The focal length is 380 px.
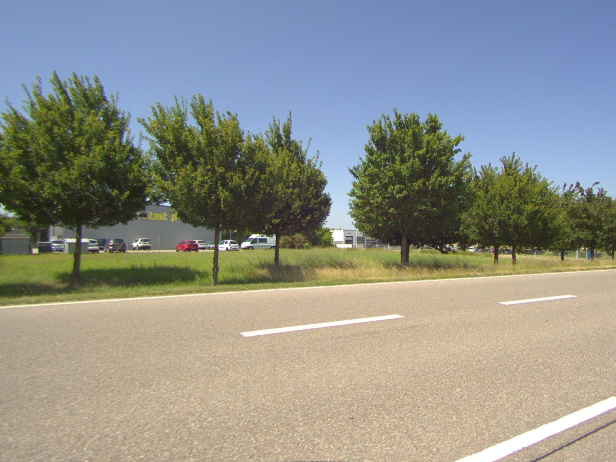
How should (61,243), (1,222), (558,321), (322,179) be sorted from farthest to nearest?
1. (1,222)
2. (61,243)
3. (322,179)
4. (558,321)

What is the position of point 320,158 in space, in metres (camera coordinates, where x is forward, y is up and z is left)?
(20.44, 3.76, -0.68)

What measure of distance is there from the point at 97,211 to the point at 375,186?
1315 cm

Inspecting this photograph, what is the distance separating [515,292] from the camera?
973 cm

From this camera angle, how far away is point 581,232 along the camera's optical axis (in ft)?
93.7

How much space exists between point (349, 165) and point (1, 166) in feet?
49.8

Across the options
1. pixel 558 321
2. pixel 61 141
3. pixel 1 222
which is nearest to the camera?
pixel 558 321

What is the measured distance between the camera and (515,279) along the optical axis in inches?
481

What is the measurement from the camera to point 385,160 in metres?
18.1

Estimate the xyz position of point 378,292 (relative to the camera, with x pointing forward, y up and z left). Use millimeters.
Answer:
(9297, -1460, -1743)

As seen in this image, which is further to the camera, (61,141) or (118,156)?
(118,156)

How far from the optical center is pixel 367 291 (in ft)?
30.3

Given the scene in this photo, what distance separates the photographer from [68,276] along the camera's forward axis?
55.2 ft

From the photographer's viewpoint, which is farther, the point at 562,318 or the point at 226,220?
the point at 226,220

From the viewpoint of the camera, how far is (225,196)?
42.9 ft

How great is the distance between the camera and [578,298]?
8917 mm

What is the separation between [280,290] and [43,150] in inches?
455

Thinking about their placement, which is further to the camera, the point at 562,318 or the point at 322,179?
the point at 322,179

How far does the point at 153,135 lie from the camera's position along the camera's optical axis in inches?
558

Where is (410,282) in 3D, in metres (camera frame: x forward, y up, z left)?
(11.26, -1.47, -3.07)

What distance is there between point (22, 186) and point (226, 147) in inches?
302

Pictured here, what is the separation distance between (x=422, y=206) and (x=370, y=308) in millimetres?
11135

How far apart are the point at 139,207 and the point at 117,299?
11.1 metres
